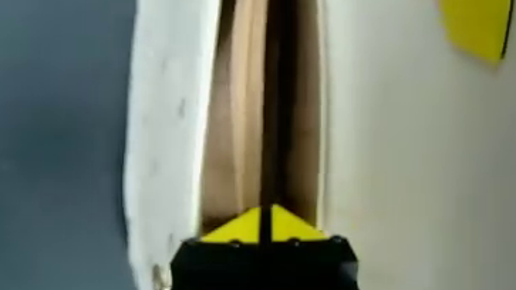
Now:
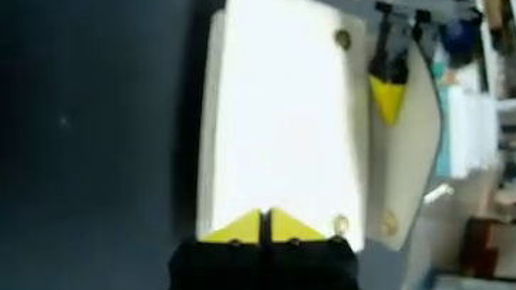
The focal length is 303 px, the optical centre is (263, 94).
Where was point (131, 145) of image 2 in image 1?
[9, 147]
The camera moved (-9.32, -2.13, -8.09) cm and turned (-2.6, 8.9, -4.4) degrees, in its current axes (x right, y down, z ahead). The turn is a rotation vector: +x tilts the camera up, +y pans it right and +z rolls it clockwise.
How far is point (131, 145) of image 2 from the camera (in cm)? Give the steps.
Same point in image 1: (9, 147)
Lens distortion: too large to triangulate
Estimated depth ≈ 19.6 cm
